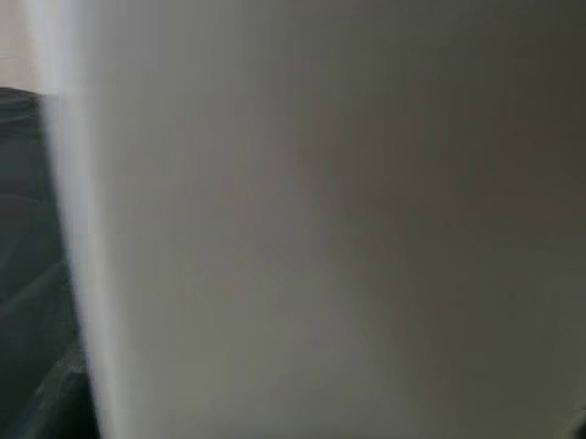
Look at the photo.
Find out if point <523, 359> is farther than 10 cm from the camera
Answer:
No
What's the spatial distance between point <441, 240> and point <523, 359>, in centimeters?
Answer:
3.3 cm
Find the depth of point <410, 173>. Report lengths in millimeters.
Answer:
73 mm
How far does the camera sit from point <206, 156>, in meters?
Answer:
0.081 m
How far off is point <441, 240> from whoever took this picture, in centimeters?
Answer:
7.6 cm
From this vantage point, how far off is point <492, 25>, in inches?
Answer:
2.5 in
